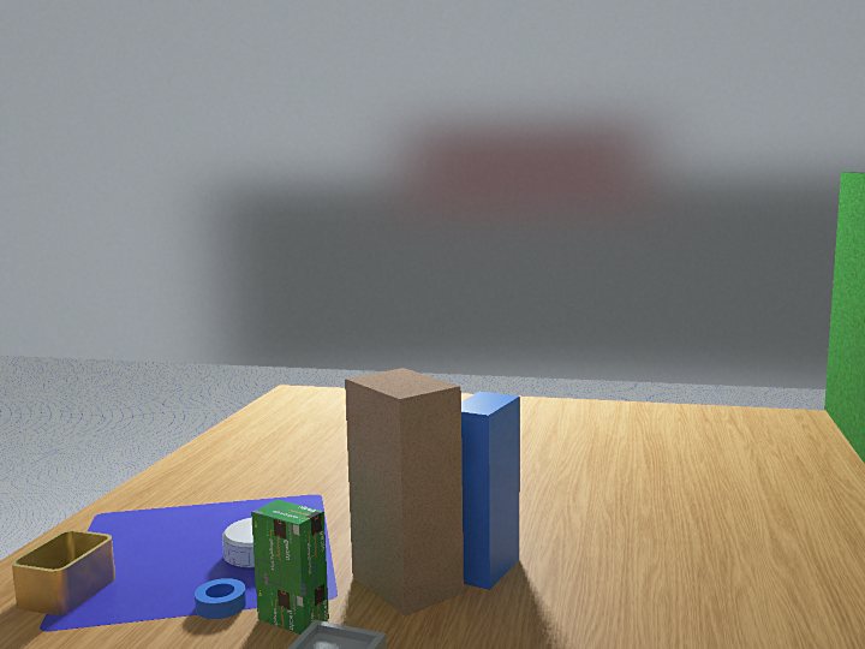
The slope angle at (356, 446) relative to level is 90 deg.
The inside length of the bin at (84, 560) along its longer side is 8.9 cm.
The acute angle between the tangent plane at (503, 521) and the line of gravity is 0 deg.
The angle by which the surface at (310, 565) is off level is 90 deg.
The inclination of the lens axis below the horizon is 11 deg.
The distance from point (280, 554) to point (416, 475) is 16.4 cm.
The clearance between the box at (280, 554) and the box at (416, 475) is 6.9 cm.
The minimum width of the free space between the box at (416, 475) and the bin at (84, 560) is 28.7 cm.
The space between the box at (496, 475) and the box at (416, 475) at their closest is 0.5 cm.
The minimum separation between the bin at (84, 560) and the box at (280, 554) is 21.1 cm.
